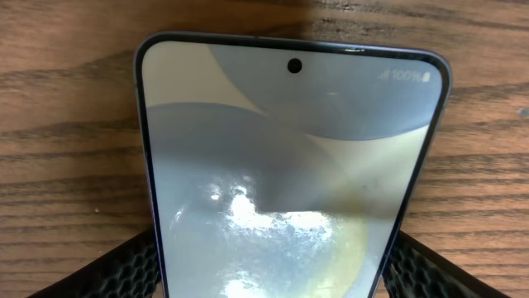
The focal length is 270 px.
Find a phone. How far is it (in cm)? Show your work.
Location: (289, 123)
Edge pixels: (146, 165), (421, 165)
Span in the image = 421 - 146 = 275 px
Actual span ~ 7.9 cm
Distance from the camera = focal length * actual span / span in the image = 270 * 7.9 / 275 = 7.8 cm
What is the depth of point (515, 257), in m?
0.099
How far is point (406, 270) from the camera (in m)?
0.072
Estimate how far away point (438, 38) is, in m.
0.067
